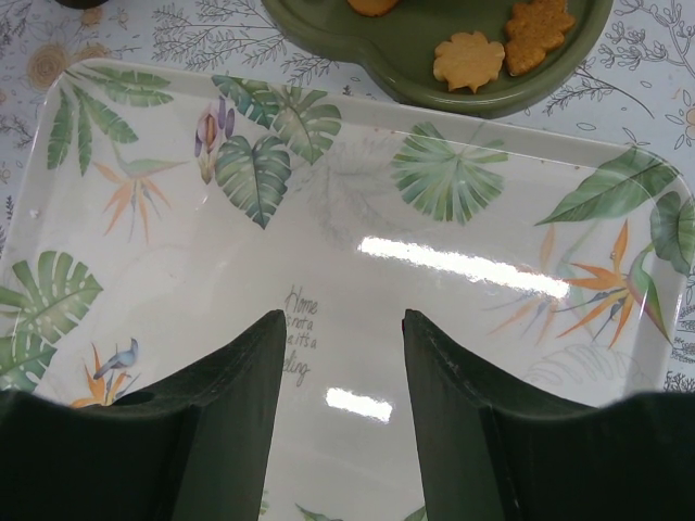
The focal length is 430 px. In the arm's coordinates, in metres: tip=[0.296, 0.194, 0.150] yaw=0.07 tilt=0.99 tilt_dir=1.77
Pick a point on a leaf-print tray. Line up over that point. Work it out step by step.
Leaf-print tray: at (191, 203)
Where the gripper would land: (385, 315)
Gap right in the image: about -0.138 m
Gap up in the image: about 0.078 m
Image right, in the arm's axes = (cos(yaw), sin(yaw)) = (cos(0.07), sin(0.07)) = (0.998, 0.070)
Image up, in the arm's axes = (-sin(yaw), cos(yaw)) = (-0.070, 0.998)
Move = gap right * image right + gap up * image up = -0.138 * (0.998, 0.070) + 0.078 * (-0.070, 0.998) = (-0.143, 0.068) m
New position = tip + move = (0.296, 0.194) + (-0.143, 0.068) = (0.153, 0.262) m
Distance to move = sqrt((-0.143)^2 + 0.068^2) = 0.158 m
Lined up before the move (within 0.02 m)? 0.158 >= 0.02, so no
